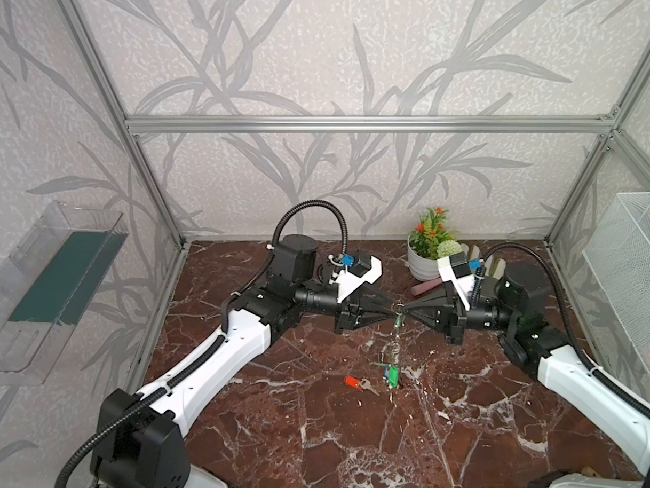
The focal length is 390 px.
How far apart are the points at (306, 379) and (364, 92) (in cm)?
70.0
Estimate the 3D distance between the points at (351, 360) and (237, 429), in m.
0.302
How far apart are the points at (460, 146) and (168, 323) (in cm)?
91.2
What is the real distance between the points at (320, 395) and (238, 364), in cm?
42.3
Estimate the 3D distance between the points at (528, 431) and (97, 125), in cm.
118.4
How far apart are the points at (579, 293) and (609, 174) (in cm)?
34.5
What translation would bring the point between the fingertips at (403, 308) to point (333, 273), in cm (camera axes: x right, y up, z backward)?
-12.0, 6.2, 6.6
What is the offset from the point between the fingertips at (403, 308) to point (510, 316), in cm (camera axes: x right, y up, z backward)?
17.0, -0.8, 4.5
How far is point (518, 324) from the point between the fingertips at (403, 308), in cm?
18.7
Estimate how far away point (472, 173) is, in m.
1.119
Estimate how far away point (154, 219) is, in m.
1.155
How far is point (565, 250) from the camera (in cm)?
123.8
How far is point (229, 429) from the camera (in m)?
0.868
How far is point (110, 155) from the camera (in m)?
0.950
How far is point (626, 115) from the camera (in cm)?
93.9
